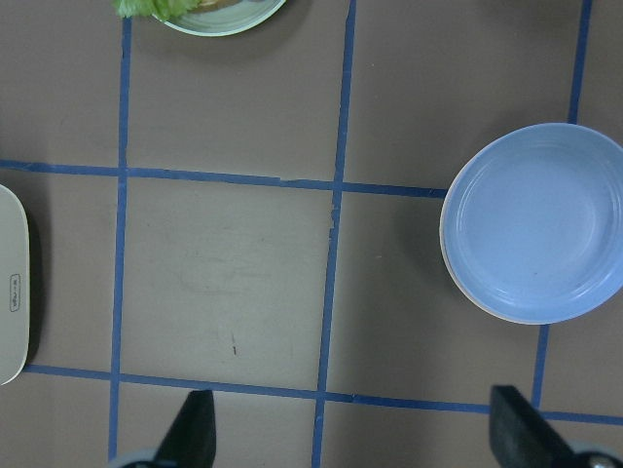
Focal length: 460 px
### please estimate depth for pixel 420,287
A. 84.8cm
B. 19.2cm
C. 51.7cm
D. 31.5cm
C

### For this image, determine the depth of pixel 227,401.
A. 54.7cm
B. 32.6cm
A

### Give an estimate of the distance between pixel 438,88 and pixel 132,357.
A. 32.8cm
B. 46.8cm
B

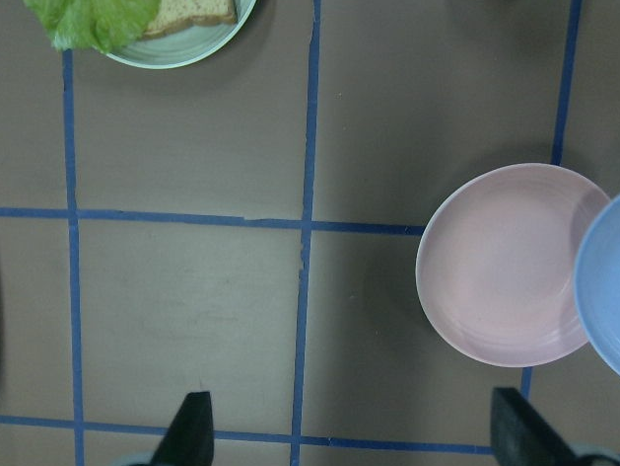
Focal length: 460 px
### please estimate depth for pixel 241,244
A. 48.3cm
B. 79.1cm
A

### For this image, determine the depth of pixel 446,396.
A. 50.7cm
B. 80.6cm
A

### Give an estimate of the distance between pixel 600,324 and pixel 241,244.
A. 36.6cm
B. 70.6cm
A

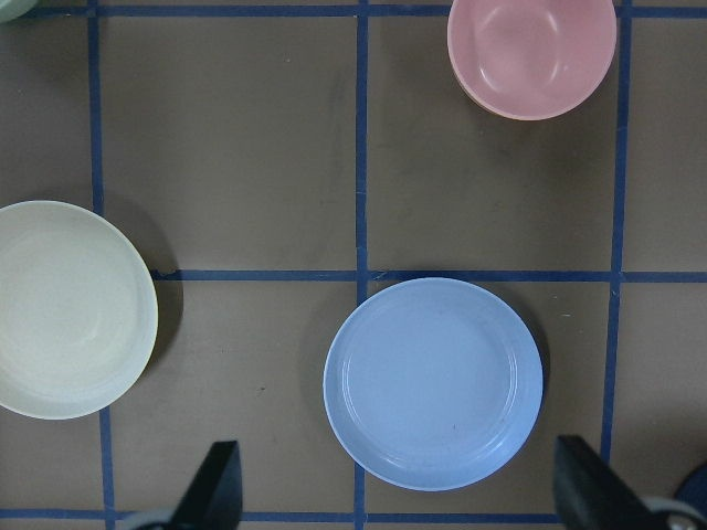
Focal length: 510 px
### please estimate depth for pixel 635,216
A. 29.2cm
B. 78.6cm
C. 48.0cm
C

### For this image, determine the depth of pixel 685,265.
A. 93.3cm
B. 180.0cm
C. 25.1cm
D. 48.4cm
D

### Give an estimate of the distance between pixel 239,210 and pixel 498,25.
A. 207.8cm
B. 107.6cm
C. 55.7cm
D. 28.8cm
D

